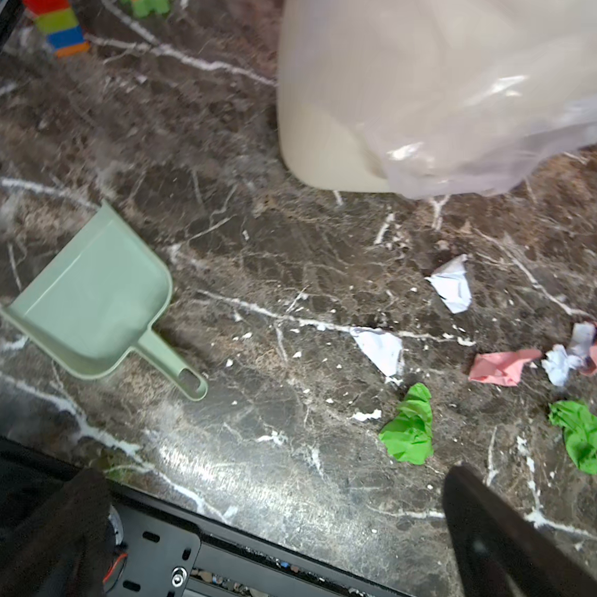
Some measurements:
Keeping the white scrap at x=449, y=281 visible while masking the pale green dustpan, from which side of the image should a card slide in: right or left?

left

After mirroring the image left-to-right, would the pale green dustpan sit to the left or right of the green scrap at x=570, y=414?

right

If this photo is mirrored horizontally, which side of the white scrap at x=449, y=281 will the green scrap at x=570, y=414 be on, right or left?

left

